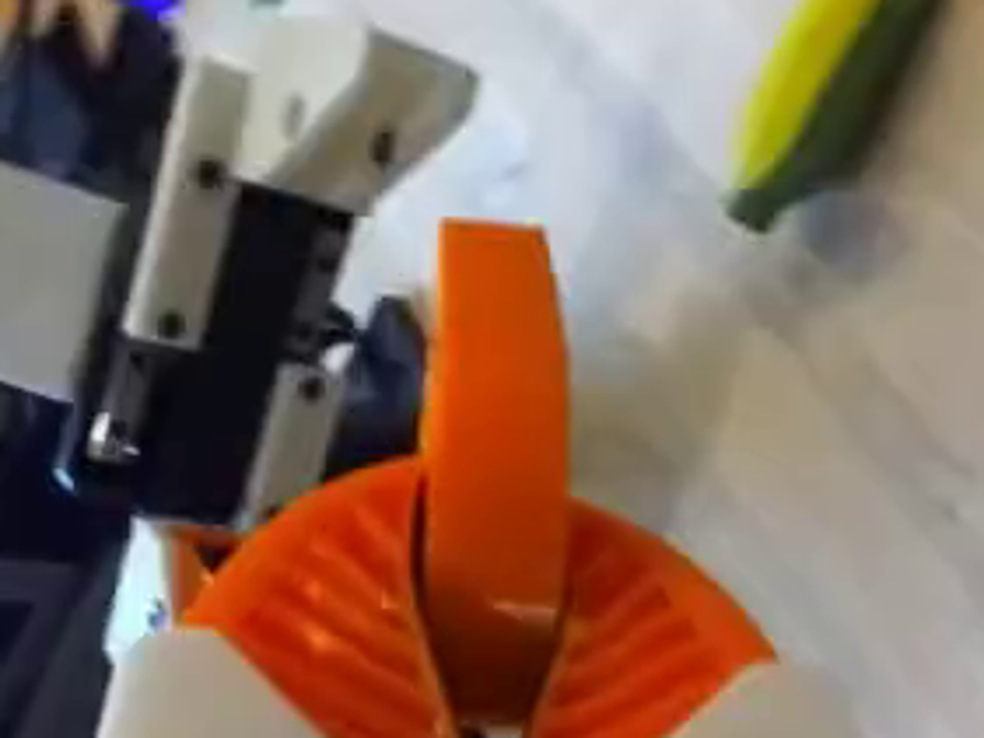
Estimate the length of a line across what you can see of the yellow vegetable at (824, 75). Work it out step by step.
Actual size ≈ 4.0 cm
Edges: (767, 51), (892, 104)
Apparent size = √((892 - 767)² + (104 - 51)²) = 136 px
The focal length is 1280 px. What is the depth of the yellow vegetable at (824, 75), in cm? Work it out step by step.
Depth = focal length × actual size / apparent size = 1280 × 4.0 / 136 = 37.6 cm
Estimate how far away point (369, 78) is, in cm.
28.0
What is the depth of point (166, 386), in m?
0.338
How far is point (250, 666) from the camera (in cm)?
15.9
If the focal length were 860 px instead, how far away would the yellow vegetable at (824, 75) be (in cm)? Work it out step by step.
Depth = focal length × actual size / apparent size = 860 × 4.0 / 136 = 25.3 cm
